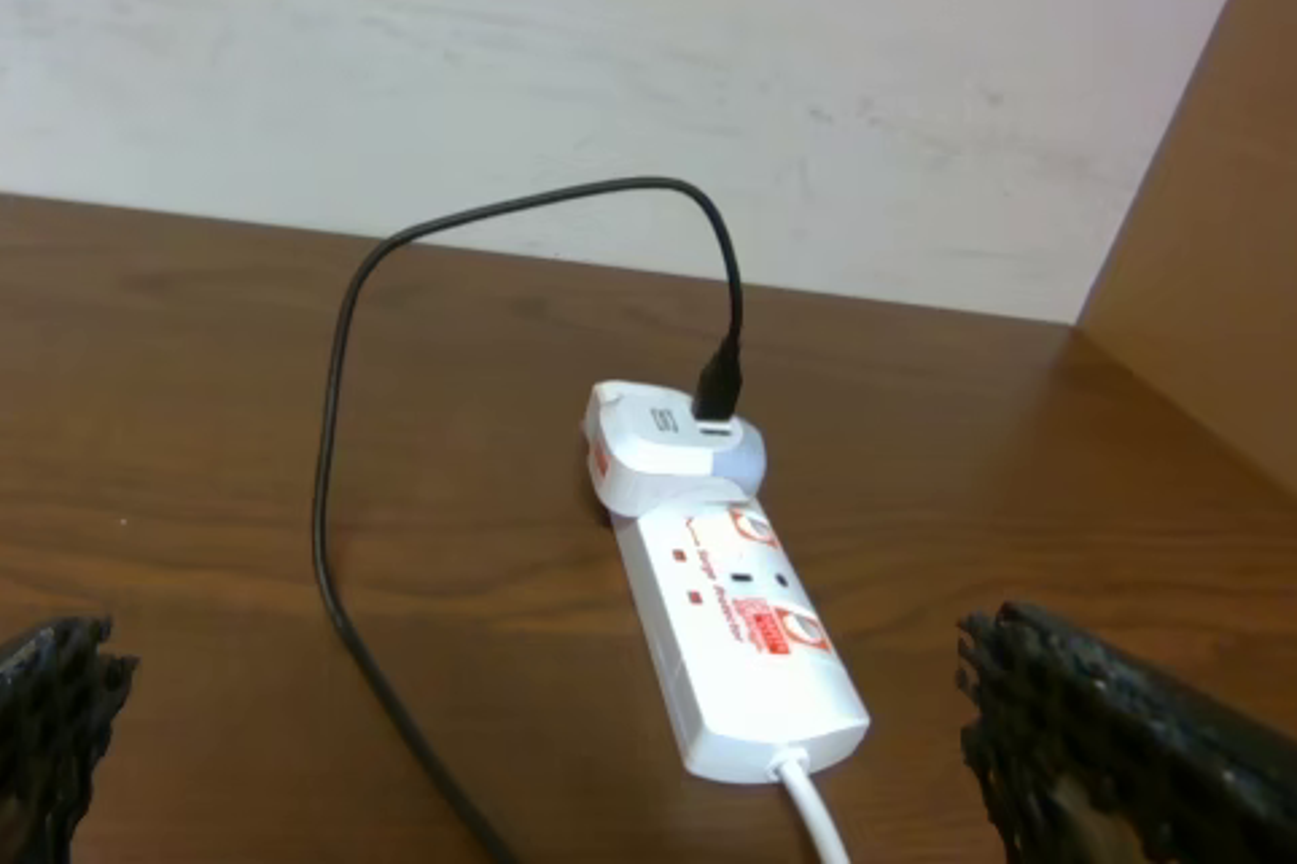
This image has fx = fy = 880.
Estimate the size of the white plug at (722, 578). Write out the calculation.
Real size ≈ 16.5 cm
Edges: (659, 387), (795, 796)
Size in the image = √((795 − 659)² + (796 − 387)²) = 431 px
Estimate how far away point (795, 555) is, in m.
0.379
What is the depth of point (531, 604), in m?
0.328
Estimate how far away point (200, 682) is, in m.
0.278
